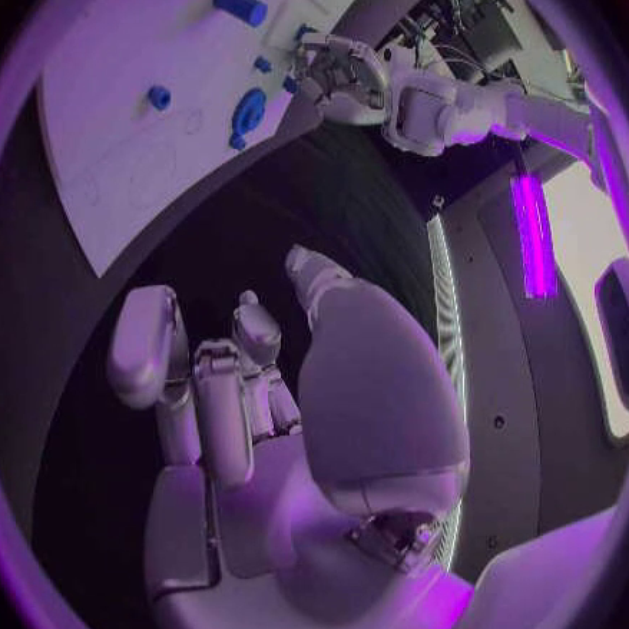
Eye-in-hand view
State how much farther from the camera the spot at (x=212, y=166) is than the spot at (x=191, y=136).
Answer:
~80 millimetres.
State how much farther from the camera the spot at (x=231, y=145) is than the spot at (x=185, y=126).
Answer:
~96 millimetres.
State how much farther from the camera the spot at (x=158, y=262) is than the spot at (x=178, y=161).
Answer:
~73 millimetres.
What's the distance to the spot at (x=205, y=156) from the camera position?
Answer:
~200 millimetres.
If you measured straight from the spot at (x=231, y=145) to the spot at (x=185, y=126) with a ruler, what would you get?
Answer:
~108 millimetres.
